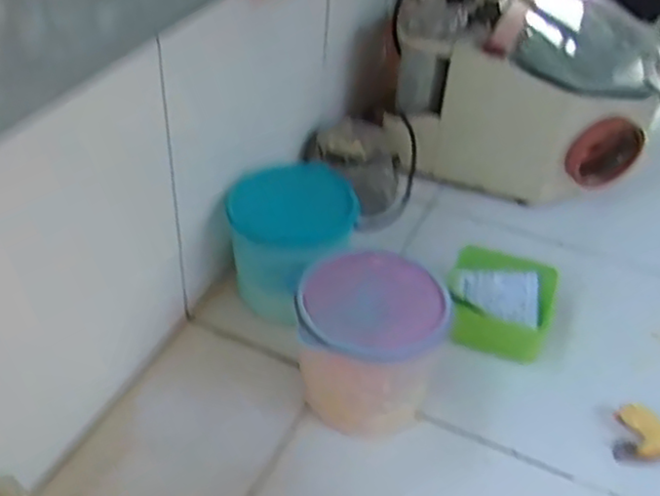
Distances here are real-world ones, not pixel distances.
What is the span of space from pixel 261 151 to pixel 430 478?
1.716 ft

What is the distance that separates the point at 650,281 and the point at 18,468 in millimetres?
917

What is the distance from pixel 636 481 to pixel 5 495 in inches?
25.53

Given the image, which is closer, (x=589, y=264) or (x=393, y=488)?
(x=393, y=488)

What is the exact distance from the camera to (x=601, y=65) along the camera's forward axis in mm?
1273

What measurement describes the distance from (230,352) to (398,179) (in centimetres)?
45.1

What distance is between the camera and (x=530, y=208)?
1.143 metres

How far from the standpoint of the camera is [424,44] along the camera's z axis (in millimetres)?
1060

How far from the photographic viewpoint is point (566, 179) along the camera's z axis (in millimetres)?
1099

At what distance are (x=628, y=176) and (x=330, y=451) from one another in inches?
26.62

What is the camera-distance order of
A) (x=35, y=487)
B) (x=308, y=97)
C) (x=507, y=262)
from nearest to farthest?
(x=35, y=487) < (x=507, y=262) < (x=308, y=97)

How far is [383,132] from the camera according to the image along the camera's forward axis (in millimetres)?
1140

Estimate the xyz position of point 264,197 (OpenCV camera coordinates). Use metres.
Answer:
(-0.083, -0.063, 0.857)

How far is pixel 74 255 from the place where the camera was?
669 millimetres

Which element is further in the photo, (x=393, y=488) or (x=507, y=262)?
(x=507, y=262)

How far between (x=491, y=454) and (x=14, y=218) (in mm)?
578

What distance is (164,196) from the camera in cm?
76.4

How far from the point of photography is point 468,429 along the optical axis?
0.811 metres

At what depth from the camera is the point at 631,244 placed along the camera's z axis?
113.0 cm

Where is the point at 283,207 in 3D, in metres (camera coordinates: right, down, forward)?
(-0.060, -0.050, 0.859)

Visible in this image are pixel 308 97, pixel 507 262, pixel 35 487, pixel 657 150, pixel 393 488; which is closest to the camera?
pixel 35 487

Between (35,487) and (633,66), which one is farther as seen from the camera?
(633,66)

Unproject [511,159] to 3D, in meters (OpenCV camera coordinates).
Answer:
(0.280, -0.137, 1.104)
